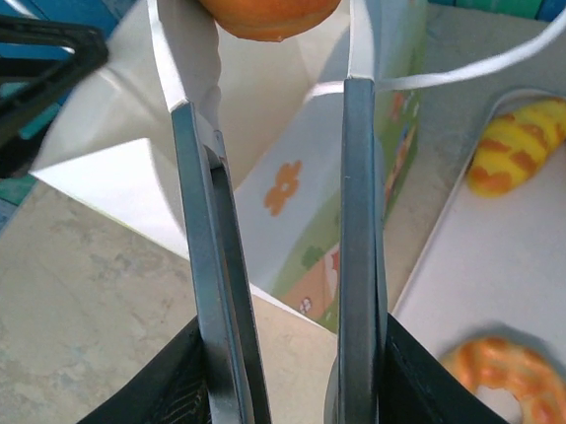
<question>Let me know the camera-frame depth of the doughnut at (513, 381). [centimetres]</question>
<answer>29.5 centimeters.</answer>
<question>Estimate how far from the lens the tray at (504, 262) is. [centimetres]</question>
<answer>34.4 centimeters.</answer>
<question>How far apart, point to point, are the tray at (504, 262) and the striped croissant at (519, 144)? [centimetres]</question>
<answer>10.7 centimeters.</answer>
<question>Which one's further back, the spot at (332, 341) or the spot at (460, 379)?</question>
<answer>The spot at (332, 341).</answer>
